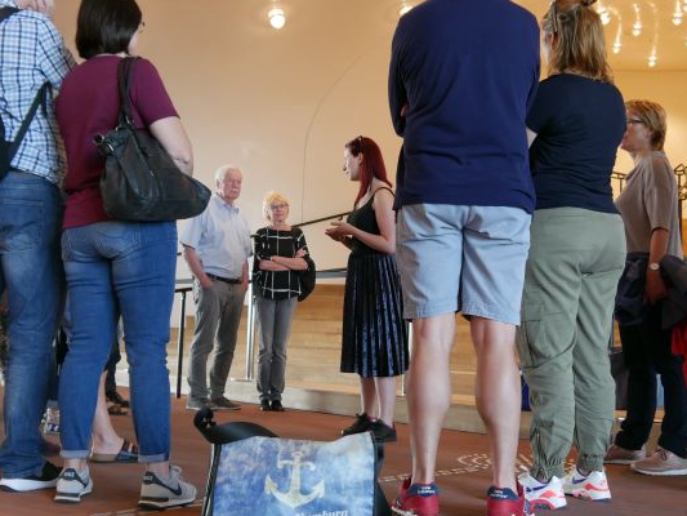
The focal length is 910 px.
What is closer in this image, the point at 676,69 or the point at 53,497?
the point at 53,497

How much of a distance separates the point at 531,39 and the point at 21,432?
208 centimetres

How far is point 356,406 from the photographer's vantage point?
693cm

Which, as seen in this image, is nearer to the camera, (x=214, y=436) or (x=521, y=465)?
(x=214, y=436)

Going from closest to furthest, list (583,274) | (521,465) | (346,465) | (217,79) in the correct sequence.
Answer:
(346,465) → (583,274) → (521,465) → (217,79)

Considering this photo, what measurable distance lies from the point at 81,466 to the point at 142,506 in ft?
0.86

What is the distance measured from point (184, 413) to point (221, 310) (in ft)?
2.79

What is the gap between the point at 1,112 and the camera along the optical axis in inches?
117

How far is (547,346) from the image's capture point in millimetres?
3139

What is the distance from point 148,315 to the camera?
285 centimetres

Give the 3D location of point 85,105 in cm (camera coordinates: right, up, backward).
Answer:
(-81, 48, -285)

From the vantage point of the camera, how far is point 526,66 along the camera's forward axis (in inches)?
111

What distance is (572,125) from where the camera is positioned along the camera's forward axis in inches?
125

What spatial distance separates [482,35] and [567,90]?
1.79 feet

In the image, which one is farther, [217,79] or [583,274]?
[217,79]

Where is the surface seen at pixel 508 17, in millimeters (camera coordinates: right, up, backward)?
(498, 728, -2790)

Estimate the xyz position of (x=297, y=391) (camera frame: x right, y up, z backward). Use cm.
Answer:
(-38, -109, -742)

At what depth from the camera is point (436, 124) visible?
2.74m

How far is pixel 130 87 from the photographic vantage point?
9.15ft

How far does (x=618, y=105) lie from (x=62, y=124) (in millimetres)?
1902

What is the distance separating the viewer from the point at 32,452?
3.03 meters

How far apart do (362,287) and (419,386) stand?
7.69 feet

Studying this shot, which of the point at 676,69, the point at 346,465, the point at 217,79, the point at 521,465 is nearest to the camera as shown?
the point at 346,465
